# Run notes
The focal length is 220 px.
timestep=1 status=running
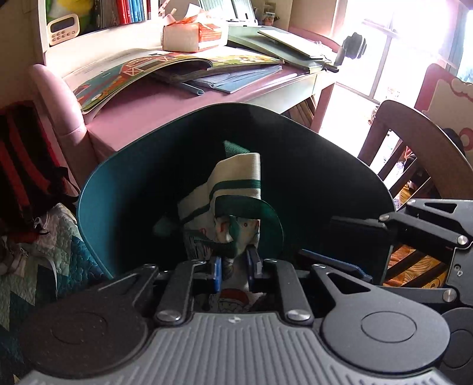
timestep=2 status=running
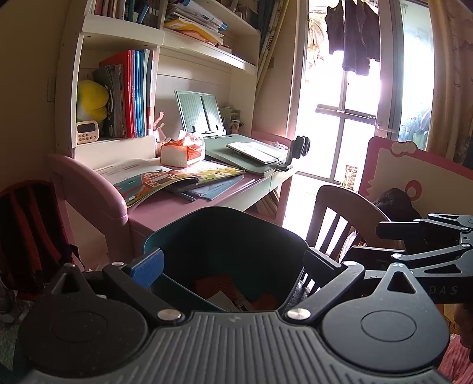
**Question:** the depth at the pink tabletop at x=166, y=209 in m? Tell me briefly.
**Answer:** It's roughly 0.404m from the lens.

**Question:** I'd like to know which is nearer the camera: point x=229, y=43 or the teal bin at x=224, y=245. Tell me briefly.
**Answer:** It's the teal bin at x=224, y=245.

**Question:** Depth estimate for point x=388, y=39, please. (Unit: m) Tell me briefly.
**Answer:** That's 0.863m.

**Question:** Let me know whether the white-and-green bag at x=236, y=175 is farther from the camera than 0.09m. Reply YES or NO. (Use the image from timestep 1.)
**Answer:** YES.

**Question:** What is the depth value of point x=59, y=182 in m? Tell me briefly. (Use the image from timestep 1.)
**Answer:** About 0.493m from the camera.

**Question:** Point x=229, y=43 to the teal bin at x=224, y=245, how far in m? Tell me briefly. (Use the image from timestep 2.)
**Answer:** approx 1.265m

